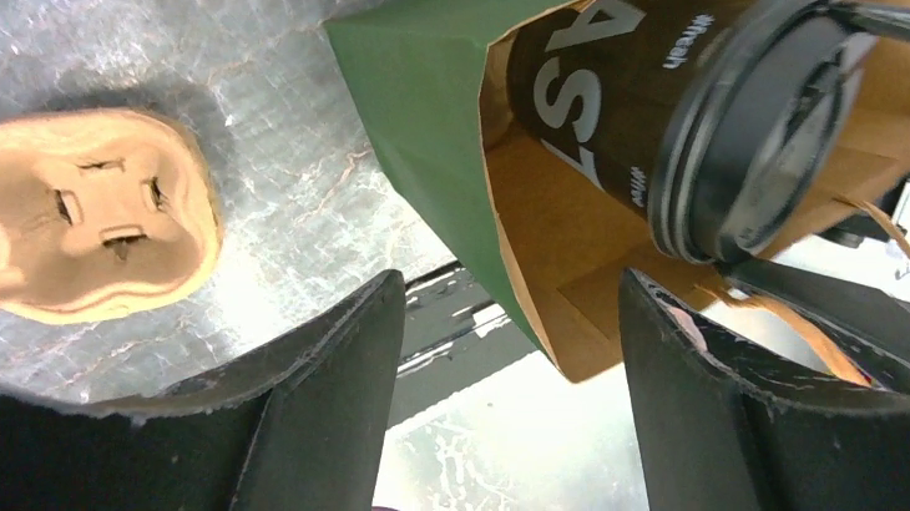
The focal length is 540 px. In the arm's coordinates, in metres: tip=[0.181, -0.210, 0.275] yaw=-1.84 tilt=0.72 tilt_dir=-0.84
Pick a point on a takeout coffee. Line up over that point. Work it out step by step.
Takeout coffee: at (681, 87)
Spot straight below the gripper: (489, 264)
Error right in the image ≈ 0.044 m
Error up in the image ≈ 0.052 m
Image right, in the arm's axes = (cos(yaw), sin(yaw)) = (cos(-1.84), sin(-1.84)) = (-0.266, -0.964)
Image up, in the arm's axes = (-sin(yaw), cos(yaw)) = (0.964, -0.266)
Move = error right × image right + error up × image up = 0.044 × (-0.266, -0.964) + 0.052 × (0.964, -0.266) = (0.038, -0.056) m
Goal = tip + move = (0.181, -0.210) + (0.038, -0.056) = (0.219, -0.266) m
Distance to move = √(0.038² + (-0.056)²) = 0.068 m
Lined up already (within 0.02 m)? 0.068 ≥ 0.02, so no
